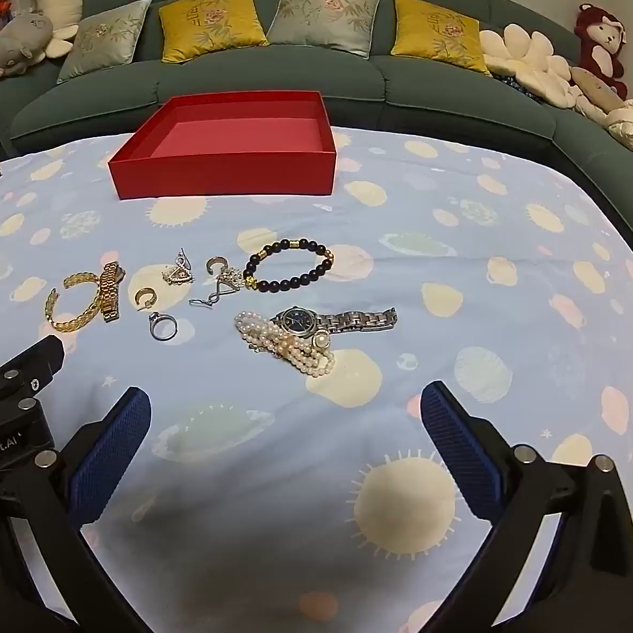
Of the red box and the jewelry at pixel (296,281), the camera is closer to the jewelry.
End to end, the jewelry at pixel (296,281) spans about 75 millimetres.
Between the red box at pixel (242,142) and the jewelry at pixel (296,281), the distance is 270 millimetres.
